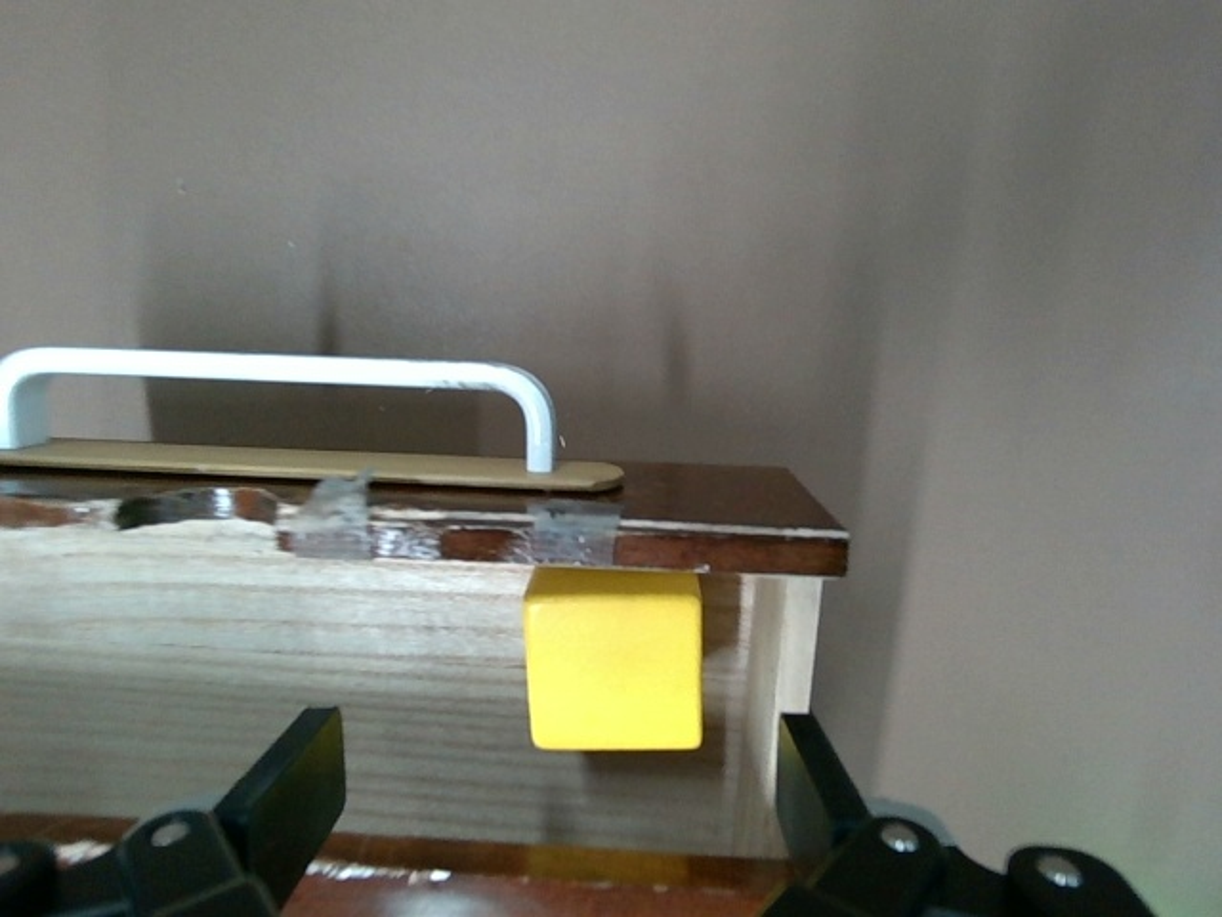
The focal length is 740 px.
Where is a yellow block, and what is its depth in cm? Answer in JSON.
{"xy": [613, 635], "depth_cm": 20.5}
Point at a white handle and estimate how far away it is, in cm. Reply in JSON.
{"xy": [27, 371], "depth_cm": 21.5}
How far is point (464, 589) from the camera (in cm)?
25.7
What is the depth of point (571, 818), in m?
0.28
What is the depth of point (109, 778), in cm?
28.2
